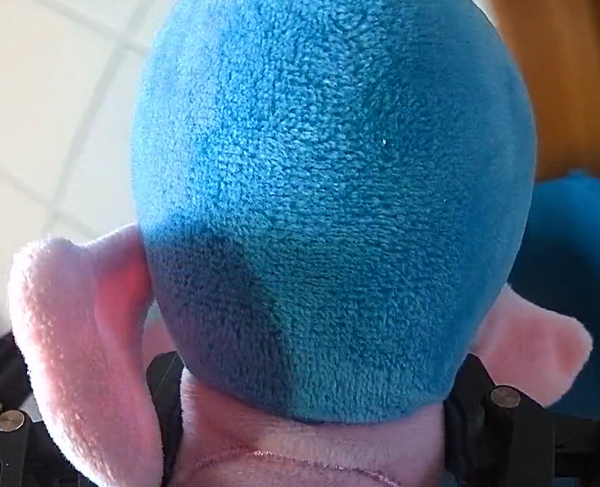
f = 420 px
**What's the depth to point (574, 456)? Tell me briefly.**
The distance from the camera to point (574, 456) is 6.7 cm.

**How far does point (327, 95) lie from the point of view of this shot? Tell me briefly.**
The range from the camera to point (327, 95) is 6.0 cm.

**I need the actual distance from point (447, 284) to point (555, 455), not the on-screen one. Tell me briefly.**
Between point (447, 284) and point (555, 455), the distance is 4.8 cm.

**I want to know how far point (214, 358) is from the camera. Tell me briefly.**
The camera is separated from point (214, 358) by 7.9 cm.

